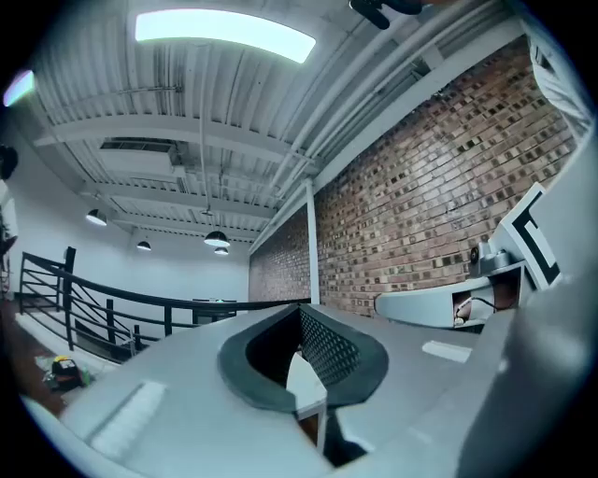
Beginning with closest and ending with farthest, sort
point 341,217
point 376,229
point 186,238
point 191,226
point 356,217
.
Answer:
point 376,229
point 356,217
point 341,217
point 191,226
point 186,238

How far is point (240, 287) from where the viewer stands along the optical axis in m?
5.663

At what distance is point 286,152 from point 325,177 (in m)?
0.633

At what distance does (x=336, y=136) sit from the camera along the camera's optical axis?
1.725 meters

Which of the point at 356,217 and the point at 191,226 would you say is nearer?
the point at 356,217

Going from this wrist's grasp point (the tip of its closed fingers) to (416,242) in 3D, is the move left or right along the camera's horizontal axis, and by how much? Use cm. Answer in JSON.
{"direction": "right", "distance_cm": 78.2}

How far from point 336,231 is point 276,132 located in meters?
1.543

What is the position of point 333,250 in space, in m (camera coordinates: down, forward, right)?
(0.160, 1.539, 0.380)

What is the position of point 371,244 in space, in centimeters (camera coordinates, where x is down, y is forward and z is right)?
(6.6, 112.3, 61.6)

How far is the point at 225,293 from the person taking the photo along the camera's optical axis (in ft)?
17.565

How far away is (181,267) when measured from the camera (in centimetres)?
462.8

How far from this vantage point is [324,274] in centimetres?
161.1

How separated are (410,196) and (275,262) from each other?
2900 mm

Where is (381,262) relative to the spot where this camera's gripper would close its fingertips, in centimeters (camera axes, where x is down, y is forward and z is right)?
(15.6, 90.2, 64.4)

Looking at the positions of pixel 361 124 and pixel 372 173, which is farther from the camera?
pixel 361 124

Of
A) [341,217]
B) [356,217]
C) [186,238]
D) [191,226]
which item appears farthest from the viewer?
[186,238]

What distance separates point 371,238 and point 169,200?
3.821 metres

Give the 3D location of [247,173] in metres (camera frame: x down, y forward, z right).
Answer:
(-1.116, 2.289, -0.910)

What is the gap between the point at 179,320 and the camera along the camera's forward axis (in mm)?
4488

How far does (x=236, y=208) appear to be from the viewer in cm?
319.0

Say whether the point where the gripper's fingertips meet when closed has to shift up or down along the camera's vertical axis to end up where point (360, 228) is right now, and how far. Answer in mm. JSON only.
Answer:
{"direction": "up", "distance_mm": 129}

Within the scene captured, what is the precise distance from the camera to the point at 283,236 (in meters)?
2.961

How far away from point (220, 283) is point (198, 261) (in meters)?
1.280

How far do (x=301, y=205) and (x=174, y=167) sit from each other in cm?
211.1

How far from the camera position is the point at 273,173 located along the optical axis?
241.8 cm

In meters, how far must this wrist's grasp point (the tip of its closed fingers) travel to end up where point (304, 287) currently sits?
1.989
